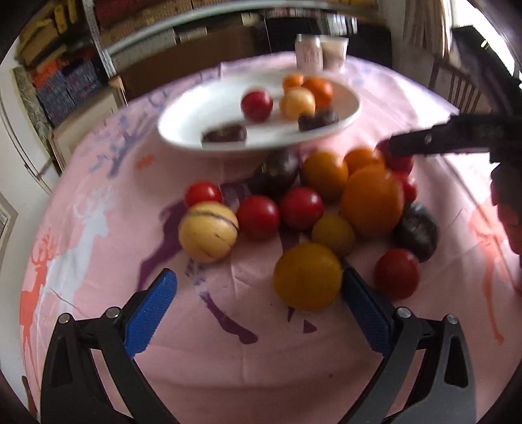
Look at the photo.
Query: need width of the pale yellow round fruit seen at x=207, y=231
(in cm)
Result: About 3.5 cm
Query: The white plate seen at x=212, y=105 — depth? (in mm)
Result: About 275 mm
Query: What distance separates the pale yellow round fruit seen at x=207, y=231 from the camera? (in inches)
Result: About 4.4 in
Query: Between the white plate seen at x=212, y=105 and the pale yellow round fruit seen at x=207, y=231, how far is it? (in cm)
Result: About 24.8 cm
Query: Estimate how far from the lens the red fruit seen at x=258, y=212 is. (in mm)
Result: About 126 mm
